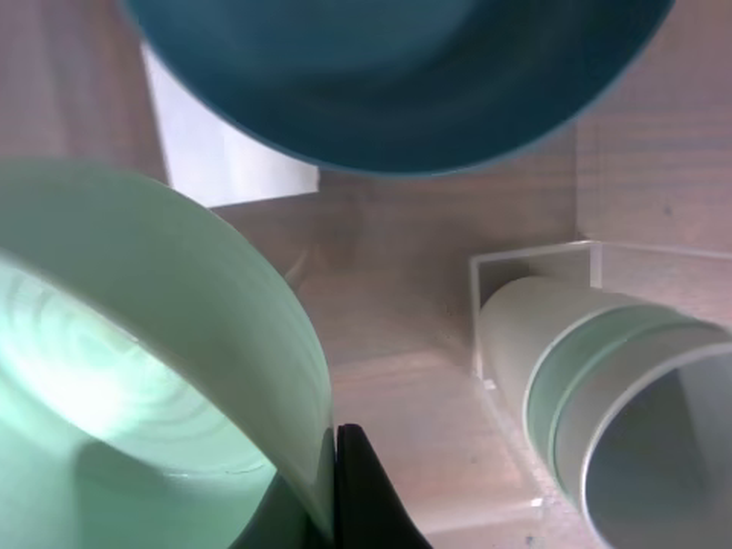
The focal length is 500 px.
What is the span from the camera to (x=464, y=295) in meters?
0.271

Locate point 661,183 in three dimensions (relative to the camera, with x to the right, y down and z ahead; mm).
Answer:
(156, -48, 272)

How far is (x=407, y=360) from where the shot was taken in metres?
0.276

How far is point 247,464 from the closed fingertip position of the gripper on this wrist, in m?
0.046

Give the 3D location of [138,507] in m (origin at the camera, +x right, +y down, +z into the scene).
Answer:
(-0.062, 0.063, 0.129)

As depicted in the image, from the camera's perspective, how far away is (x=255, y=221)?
24.9 cm

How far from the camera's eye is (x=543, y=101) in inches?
7.54

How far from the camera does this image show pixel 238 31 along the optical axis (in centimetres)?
21.1

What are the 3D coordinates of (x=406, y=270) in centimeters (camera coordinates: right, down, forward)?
(2.1, -0.2, 26.4)

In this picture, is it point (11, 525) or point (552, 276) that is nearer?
point (11, 525)

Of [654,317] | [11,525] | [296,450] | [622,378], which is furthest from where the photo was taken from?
[654,317]

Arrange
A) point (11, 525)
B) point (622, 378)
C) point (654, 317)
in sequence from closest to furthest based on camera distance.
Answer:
point (11, 525) < point (622, 378) < point (654, 317)

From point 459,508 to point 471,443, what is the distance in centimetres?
4.4

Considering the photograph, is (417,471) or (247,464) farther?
(417,471)

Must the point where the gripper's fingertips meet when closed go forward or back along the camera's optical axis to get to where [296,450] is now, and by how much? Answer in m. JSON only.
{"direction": "back", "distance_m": 0.028}

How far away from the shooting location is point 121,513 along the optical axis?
128 mm

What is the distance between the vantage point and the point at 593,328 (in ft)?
0.593

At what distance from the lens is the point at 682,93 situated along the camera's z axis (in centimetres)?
26.2

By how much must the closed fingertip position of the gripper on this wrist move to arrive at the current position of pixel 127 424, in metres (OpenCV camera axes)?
(-0.058, 0.007, 0.034)

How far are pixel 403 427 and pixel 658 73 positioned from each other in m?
0.229

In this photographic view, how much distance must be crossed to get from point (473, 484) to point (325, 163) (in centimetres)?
22.0

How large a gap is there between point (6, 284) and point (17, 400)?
0.034 meters

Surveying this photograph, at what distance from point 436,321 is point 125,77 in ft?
0.650

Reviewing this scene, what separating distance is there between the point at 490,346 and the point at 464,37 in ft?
0.474

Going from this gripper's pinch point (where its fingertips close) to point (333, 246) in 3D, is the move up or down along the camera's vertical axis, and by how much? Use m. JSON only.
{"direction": "up", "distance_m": 0.049}

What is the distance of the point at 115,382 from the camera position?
12.3 centimetres

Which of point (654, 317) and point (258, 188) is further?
point (258, 188)
